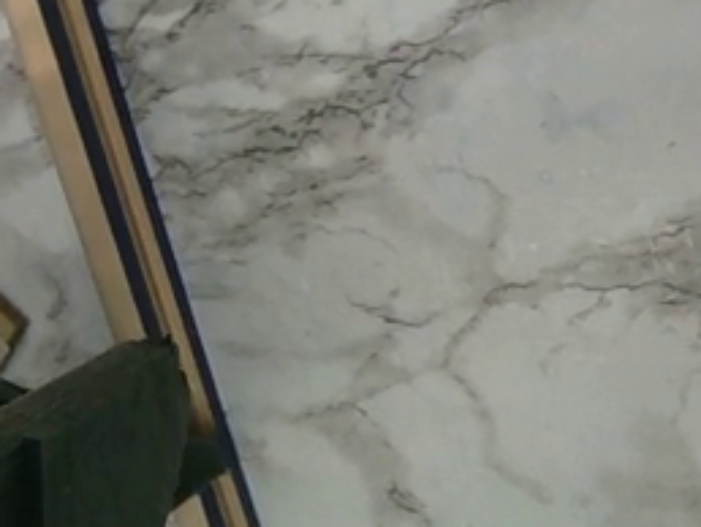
Which object, point (275, 305) or point (406, 115), has more distance to the camera? Answer in a sentence.
Of point (275, 305) and point (406, 115), the camera is farther from point (275, 305).

What's the camera depth reading for point (332, 370), in metres? Answer in a sentence.
The range from the camera to point (332, 370) is 0.372m.

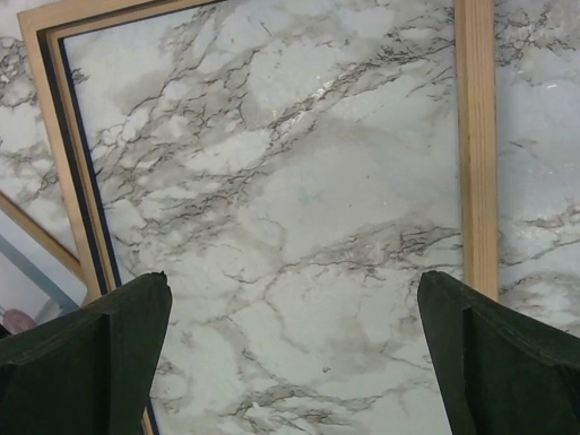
Which object, point (409, 322) or point (545, 20), has more distance to the camera? Answer in a sentence.
Of point (409, 322) and point (545, 20), the camera is farther from point (409, 322).

What's the camera depth reading for point (214, 400), in metres? Answer in a sentence.
The range from the camera to point (214, 400) is 0.409m.

